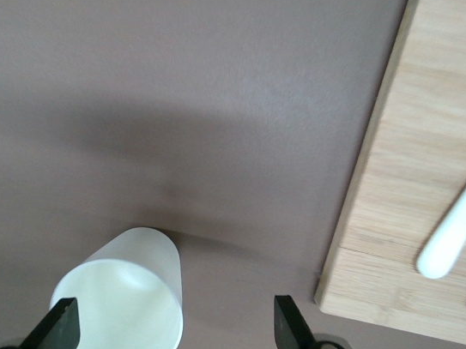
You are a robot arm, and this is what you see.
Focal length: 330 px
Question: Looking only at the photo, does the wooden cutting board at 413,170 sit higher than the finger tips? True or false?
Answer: True.

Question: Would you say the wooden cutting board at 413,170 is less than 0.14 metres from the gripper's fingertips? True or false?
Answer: False.

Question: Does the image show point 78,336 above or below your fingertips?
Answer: Below.

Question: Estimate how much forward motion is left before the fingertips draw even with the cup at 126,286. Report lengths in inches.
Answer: About 3.5 inches.

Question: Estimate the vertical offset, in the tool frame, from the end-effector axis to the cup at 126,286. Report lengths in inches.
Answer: Down 1.3 inches.

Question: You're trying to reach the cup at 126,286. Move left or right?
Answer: Left.

